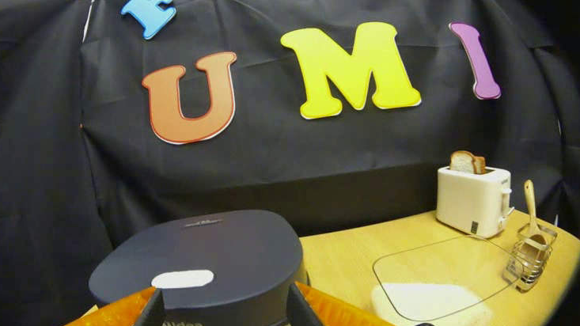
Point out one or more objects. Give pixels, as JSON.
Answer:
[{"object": "rice cooker", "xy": [206, 293]}]

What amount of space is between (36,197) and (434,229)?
112.0 centimetres

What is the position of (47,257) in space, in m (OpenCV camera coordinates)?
(-0.711, 0.316, 0.434)

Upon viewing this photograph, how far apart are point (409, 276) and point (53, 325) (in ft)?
3.350

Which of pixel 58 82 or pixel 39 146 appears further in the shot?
pixel 58 82

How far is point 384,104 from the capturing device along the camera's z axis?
0.612m

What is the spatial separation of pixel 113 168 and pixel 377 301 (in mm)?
834

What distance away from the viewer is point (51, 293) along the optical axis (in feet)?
1.315

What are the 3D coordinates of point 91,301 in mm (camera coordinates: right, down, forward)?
(-638, 528, 517)

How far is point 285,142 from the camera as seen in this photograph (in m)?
0.639

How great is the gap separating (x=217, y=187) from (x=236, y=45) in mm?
478

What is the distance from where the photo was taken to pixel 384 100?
61.0 centimetres

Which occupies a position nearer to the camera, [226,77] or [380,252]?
[380,252]

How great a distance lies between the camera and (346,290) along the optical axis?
0.379 metres

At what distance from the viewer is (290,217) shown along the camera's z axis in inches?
26.02

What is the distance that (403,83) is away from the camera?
597 millimetres

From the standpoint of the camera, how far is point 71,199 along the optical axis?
0.559 meters

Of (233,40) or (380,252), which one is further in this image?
(233,40)
